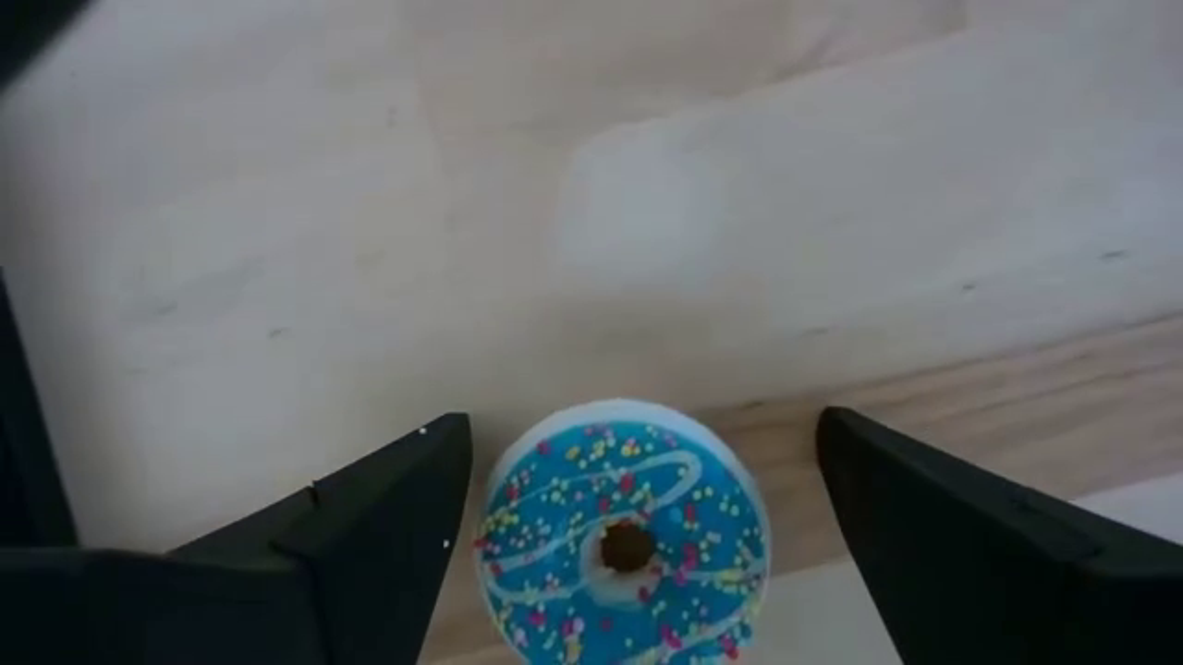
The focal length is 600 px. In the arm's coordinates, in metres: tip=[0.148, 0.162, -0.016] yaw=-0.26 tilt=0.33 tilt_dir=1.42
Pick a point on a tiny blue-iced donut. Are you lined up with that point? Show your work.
Tiny blue-iced donut: pixel (620, 544)
Going straight down, the gripper lands at: (651, 444)
Gap right in the image: about -0.006 m
Gap up in the image: about -0.010 m
Image right, in the arm's axes = (cos(yaw), sin(yaw)) = (cos(-0.26), sin(-0.26)) = (0.966, -0.257)
Image up, in the arm's axes = (-sin(yaw), cos(yaw)) = (0.257, 0.966)
Move = gap right * image right + gap up * image up = -0.006 * (0.966, -0.257) + (-0.010) * (0.257, 0.966) = (-0.008, -0.008) m
Target = tip + move = (0.148, 0.162) + (-0.008, -0.008) = (0.140, 0.154) m
Distance to move = sqrt((-0.008)^2 + (-0.008)^2) = 0.011 m
Lined up (within 0.02 m)? 0.011 < 0.02, so yes
